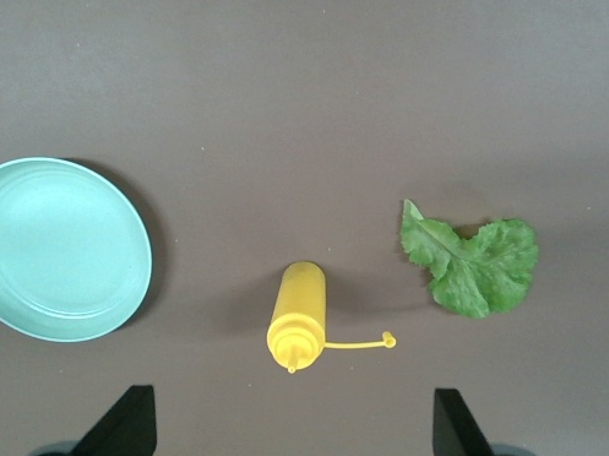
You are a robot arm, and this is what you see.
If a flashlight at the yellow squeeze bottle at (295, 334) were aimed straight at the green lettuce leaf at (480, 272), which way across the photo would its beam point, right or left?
right
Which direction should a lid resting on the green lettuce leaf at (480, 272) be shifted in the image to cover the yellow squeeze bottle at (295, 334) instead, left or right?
left
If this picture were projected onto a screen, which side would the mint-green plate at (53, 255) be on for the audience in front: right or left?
left
